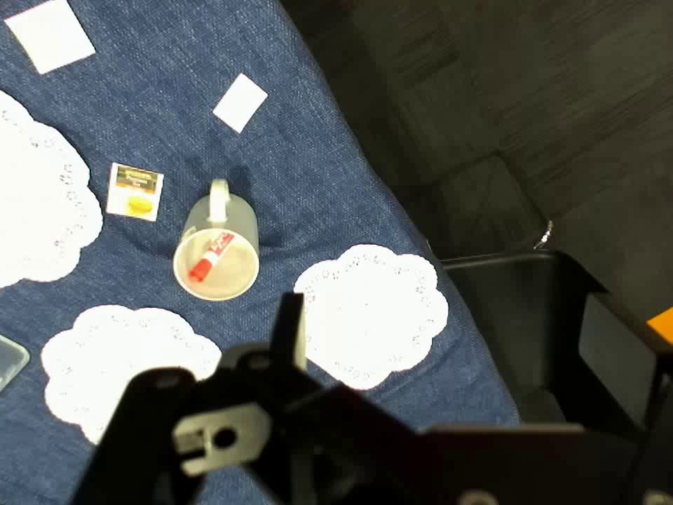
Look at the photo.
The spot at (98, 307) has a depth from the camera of 70 cm.
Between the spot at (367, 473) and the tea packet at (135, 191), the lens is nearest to the spot at (367, 473).
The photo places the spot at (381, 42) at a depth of 134 cm.
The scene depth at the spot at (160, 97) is 58 cm.
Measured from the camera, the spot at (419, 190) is 155 cm away.
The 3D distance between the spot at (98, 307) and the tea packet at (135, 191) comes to 18 cm.
